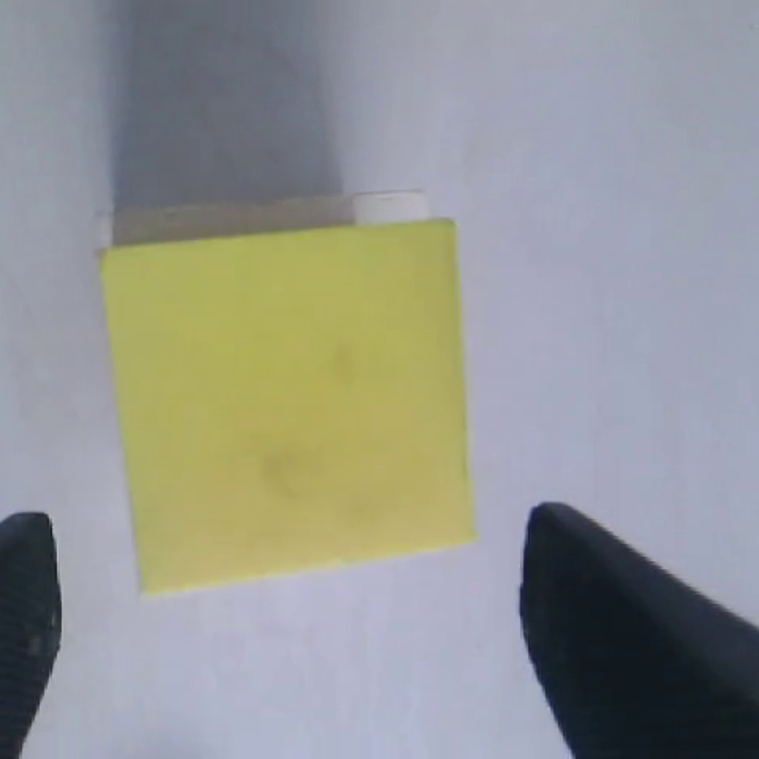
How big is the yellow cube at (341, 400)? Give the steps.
Physical size ≈ 5.9 cm
Edges: (121, 421), (464, 389)
Apparent size = sqrt((464 - 121)^2 + (421 - 389)^2) = 344 px
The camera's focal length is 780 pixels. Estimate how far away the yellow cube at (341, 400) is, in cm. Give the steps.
Depth = focal length * physical size / apparent size = 780 * 5.9 / 344 = 13.4 cm
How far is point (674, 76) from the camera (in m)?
0.289
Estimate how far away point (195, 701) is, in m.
0.283
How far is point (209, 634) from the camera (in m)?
0.281
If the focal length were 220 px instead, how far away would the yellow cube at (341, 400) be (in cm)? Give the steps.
Depth = focal length * physical size / apparent size = 220 * 5.9 / 344 = 3.8 cm
